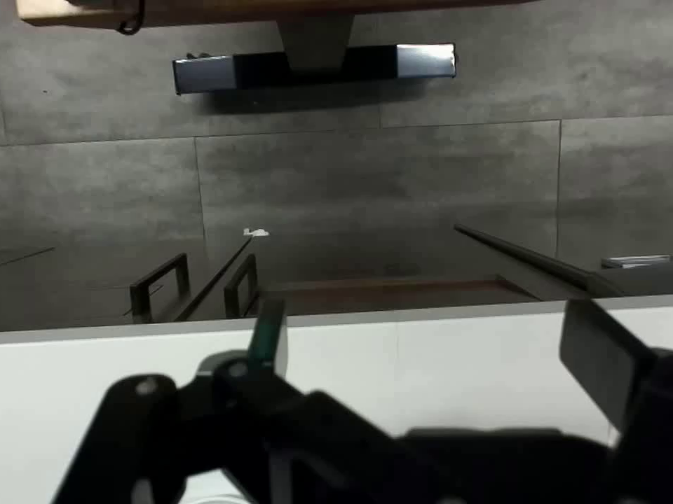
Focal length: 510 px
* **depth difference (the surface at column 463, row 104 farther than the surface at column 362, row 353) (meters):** 0.9
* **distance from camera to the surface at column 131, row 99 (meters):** 1.4
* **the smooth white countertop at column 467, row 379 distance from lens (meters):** 0.5
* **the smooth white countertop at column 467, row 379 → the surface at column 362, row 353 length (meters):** 0.1
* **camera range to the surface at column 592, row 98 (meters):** 1.4
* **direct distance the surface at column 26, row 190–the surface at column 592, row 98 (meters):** 1.6
